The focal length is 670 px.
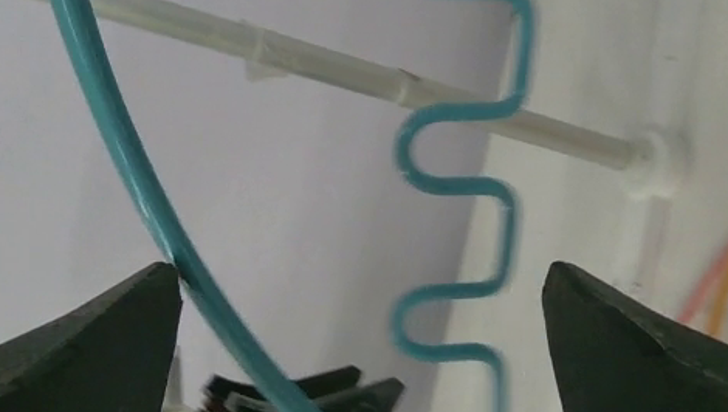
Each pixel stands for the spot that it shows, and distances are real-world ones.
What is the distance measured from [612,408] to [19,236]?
0.731m

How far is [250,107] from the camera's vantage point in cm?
78.9

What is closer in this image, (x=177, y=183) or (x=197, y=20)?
(x=197, y=20)

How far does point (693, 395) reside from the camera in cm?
8.2

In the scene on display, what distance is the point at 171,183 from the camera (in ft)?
2.514

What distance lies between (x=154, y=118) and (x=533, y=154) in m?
0.425

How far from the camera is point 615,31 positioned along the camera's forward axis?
0.641 meters

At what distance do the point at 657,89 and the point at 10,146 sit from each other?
2.091 ft

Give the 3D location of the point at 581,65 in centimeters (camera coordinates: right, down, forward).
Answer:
(22.4, -14.4, 68.3)

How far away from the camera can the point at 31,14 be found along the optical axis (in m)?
0.695

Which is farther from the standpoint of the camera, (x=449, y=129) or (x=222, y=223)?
(x=449, y=129)

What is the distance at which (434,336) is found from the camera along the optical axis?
35.46 inches

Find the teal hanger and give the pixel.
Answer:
(110, 89)

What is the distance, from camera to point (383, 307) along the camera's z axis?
87.8 cm

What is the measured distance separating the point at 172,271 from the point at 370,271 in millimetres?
729

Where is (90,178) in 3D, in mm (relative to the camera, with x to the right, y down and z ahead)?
(-300, -30, 733)

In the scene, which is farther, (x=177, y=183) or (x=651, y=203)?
(x=177, y=183)

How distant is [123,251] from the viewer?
75.4 cm
